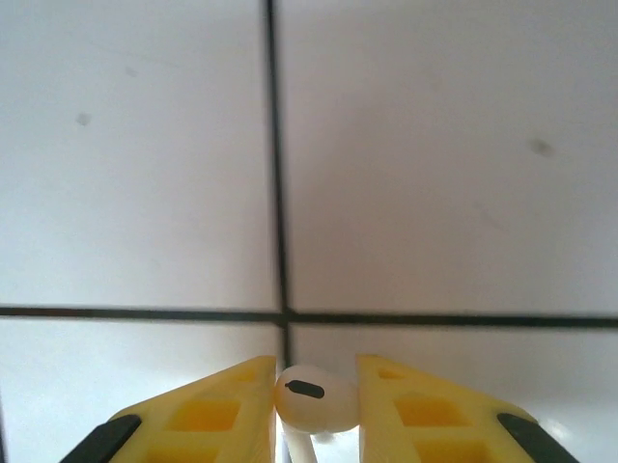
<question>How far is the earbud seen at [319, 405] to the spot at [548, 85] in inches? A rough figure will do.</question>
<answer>4</answer>
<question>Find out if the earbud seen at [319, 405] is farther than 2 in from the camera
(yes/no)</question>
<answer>Yes.</answer>
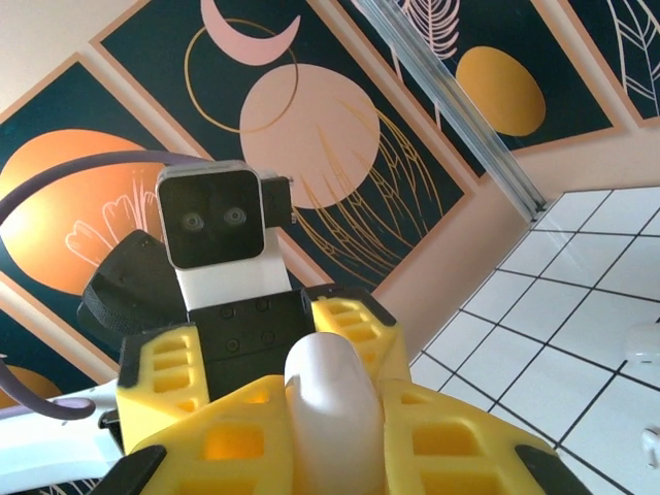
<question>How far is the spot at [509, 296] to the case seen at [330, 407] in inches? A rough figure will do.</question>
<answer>25</answer>
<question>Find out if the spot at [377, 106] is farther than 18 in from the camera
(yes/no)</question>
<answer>Yes.</answer>
